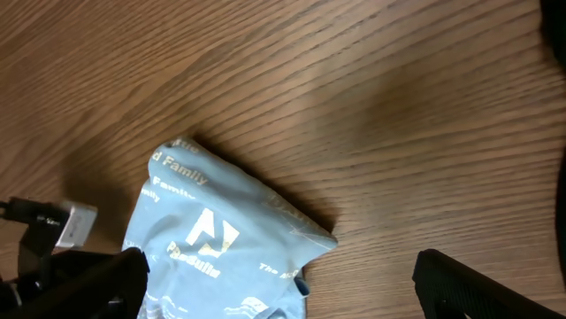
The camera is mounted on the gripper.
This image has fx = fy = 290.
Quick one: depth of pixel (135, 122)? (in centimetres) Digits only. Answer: 28.9
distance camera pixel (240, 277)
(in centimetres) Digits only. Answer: 26.2
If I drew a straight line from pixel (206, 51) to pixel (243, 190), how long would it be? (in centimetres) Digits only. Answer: 12.2
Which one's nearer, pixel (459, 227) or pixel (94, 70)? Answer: pixel (459, 227)
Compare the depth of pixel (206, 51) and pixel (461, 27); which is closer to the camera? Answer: pixel (461, 27)
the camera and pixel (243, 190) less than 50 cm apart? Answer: yes
